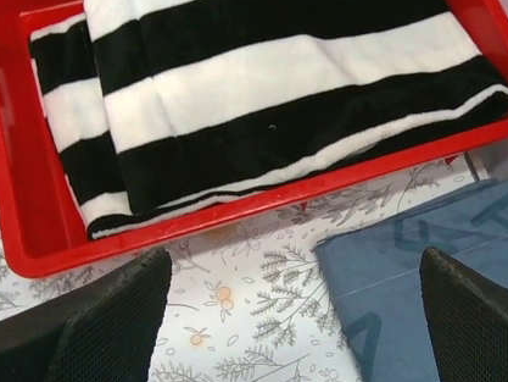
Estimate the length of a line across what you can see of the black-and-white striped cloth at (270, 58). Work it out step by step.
Actual span ≈ 38.3 cm
Endpoints: (47, 120), (447, 9)
Apparent span = √((447 - 47)² + (120 - 9)²) = 415 px
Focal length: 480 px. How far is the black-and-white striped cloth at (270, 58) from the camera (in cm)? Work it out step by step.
Depth = focal length × actual span / apparent span = 480 × 38.3 / 415 = 44.3 cm
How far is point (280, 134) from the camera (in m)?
0.40
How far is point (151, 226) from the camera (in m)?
0.34
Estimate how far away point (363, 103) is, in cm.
41.3
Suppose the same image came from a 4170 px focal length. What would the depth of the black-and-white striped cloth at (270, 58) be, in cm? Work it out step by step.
Depth = focal length × actual span / apparent span = 4170 × 38.3 / 415 = 384.8 cm
